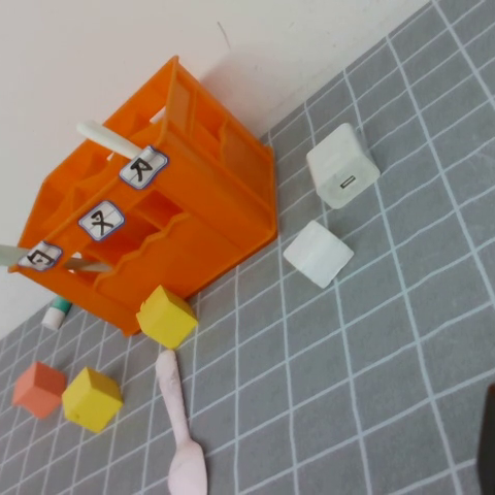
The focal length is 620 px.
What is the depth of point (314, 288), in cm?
46.8
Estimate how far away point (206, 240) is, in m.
0.535
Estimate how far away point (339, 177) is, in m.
0.487
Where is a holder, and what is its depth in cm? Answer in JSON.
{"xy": [208, 205], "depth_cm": 51.0}
